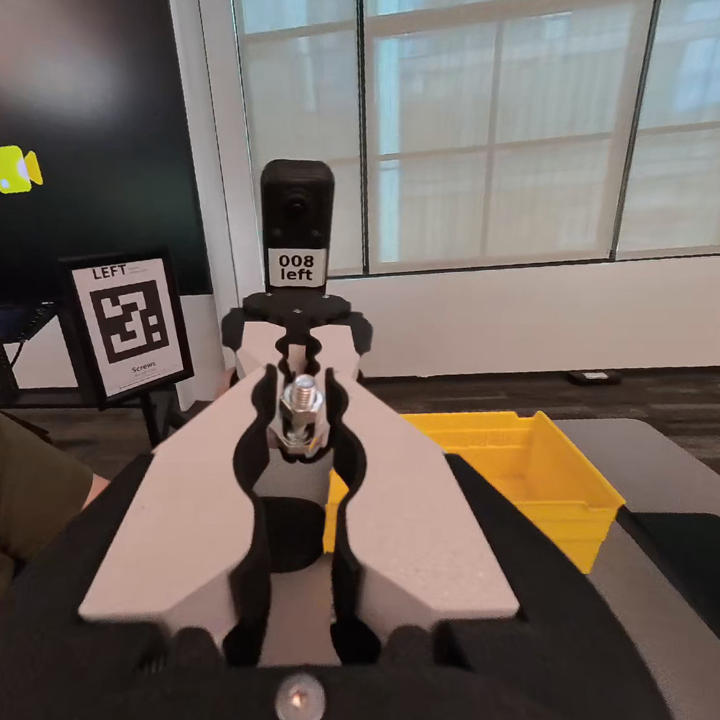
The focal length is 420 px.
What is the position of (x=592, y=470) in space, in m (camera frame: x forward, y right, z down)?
(0.478, 0.243, 0.124)

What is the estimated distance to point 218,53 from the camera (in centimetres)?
258.9

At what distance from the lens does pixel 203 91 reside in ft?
8.251

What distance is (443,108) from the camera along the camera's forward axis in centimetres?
277.7

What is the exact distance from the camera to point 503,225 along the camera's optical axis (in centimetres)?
296.1

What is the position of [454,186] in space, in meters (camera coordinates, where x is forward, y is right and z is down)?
(2.892, 0.550, -1.050)

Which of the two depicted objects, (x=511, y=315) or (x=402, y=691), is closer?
(x=402, y=691)

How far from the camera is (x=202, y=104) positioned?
2488 millimetres

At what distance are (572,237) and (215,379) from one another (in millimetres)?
2484

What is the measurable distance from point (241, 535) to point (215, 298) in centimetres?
275.9

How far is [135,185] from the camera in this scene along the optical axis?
1372 mm

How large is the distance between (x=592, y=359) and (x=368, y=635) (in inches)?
124.30

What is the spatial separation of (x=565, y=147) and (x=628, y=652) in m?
3.272

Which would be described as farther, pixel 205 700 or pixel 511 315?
pixel 511 315

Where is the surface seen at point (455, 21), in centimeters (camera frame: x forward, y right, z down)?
(266.8, 48.9, -183.8)

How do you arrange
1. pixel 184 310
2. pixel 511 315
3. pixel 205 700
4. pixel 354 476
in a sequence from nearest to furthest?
pixel 205 700
pixel 354 476
pixel 184 310
pixel 511 315

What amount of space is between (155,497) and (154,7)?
1.643m

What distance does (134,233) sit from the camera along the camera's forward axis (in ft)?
4.634

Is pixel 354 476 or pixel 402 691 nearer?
pixel 402 691

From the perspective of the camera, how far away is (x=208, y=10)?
8.308 feet

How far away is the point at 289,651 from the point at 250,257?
2794 millimetres

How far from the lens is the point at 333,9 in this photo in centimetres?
262.9

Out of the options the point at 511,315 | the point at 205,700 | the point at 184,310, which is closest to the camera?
the point at 205,700
